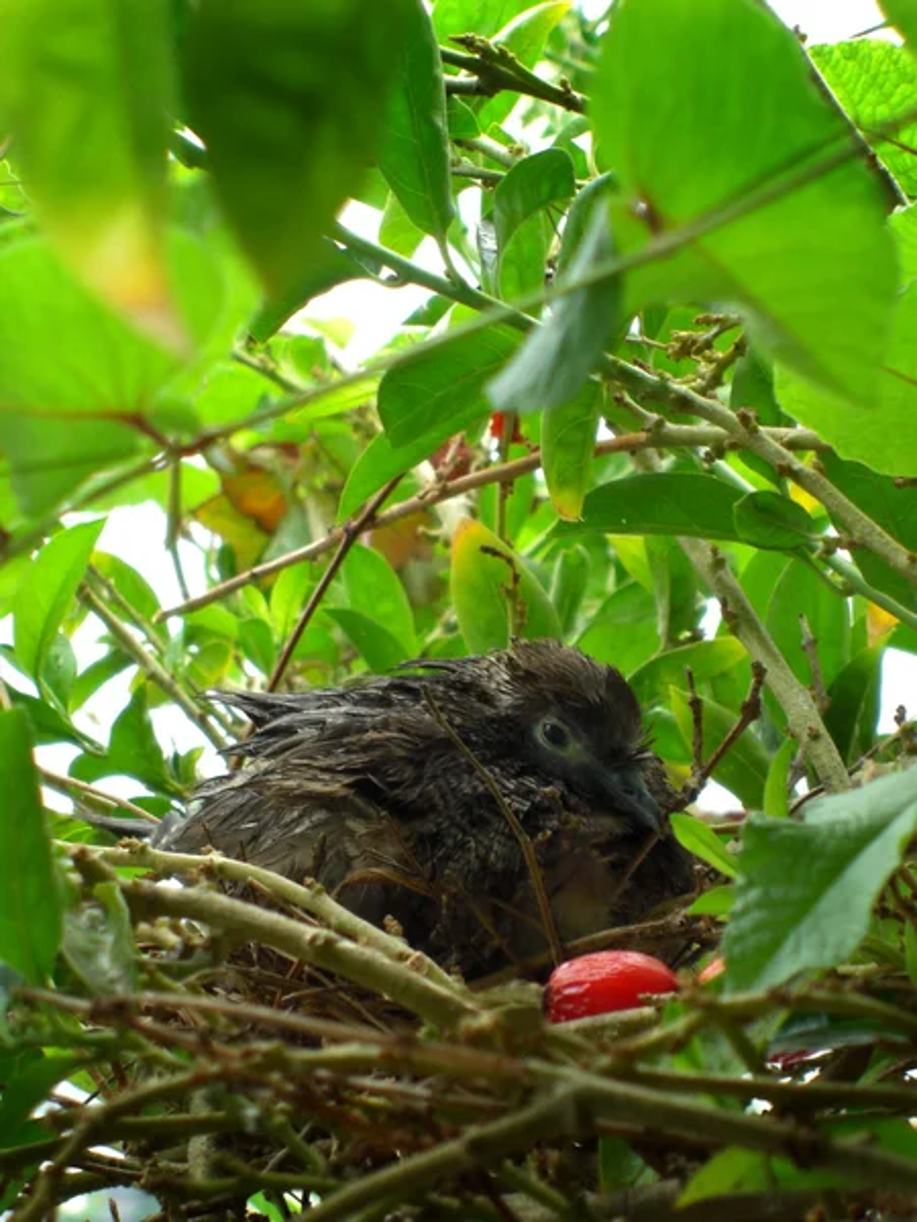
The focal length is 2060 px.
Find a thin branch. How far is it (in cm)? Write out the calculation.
Location: (469, 485)
Opposite edges: (157, 614), (805, 430)
Span in pixels = sqrt((805 - 157)**2 + (614 - 430)**2) = 674 px
Actual span ~ 14.2 cm
Depth = focal length * actual span / span in pixels = 2060 * 14.2 / 674 = 43.4 cm
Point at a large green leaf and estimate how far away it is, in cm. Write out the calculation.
Location: (659, 508)
Opposite edges: (555, 528), (740, 497)
Span in pixels = sqrt((740 - 555)**2 + (528 - 497)**2) = 188 px
Actual span ~ 3.6 cm
Depth = focal length * actual span / span in pixels = 2060 * 3.6 / 188 = 39.4 cm
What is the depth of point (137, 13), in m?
0.231
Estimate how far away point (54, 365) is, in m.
0.246
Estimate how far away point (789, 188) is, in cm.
24.7
